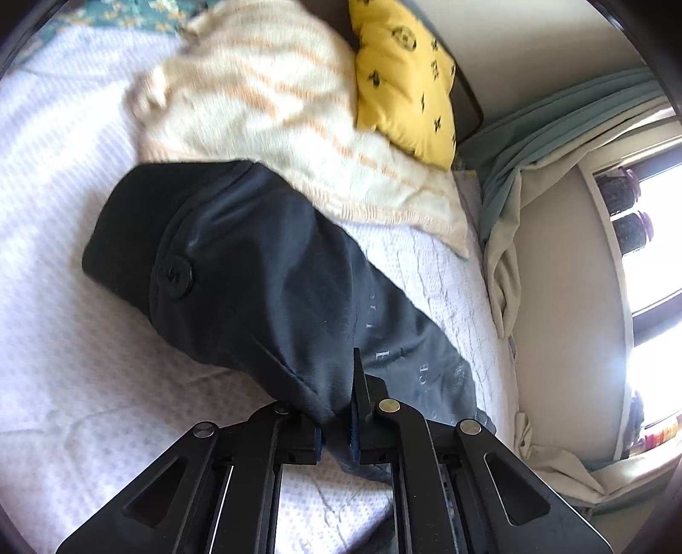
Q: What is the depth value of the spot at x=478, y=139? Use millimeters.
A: 741
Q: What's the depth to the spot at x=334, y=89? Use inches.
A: 9.3
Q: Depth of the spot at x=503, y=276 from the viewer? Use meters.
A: 0.692
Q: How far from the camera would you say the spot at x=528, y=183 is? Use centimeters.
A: 59.2
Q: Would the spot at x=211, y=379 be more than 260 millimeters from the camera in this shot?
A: no
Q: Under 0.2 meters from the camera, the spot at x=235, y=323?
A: yes
